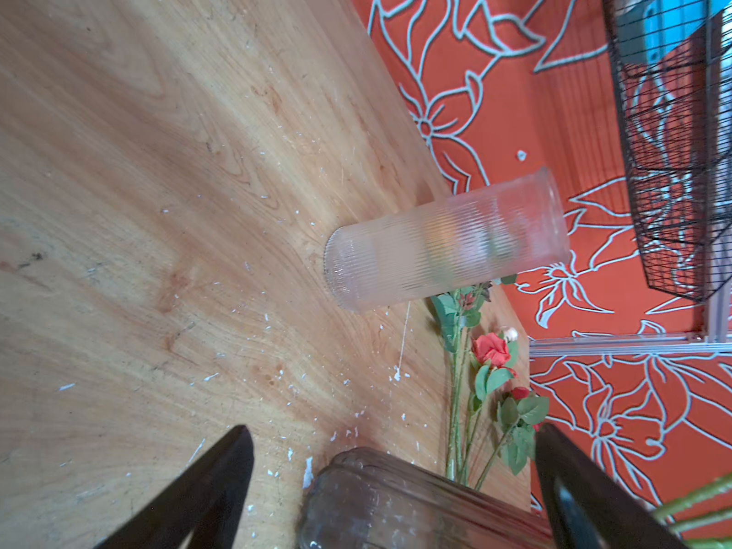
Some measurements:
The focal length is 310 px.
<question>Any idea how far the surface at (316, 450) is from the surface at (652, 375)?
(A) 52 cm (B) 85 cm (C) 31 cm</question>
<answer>B</answer>
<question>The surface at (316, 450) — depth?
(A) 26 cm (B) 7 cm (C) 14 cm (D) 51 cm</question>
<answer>A</answer>
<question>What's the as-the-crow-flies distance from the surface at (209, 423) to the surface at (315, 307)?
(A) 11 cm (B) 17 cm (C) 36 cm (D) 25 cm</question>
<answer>A</answer>
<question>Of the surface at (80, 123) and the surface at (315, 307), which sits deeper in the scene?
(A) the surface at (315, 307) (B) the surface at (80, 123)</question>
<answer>A</answer>
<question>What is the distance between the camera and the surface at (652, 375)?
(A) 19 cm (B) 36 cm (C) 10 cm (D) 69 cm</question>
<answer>D</answer>
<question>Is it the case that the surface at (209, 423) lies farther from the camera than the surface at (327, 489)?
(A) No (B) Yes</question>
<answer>A</answer>
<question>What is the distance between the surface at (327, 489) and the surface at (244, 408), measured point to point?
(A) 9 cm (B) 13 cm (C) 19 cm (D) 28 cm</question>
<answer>A</answer>
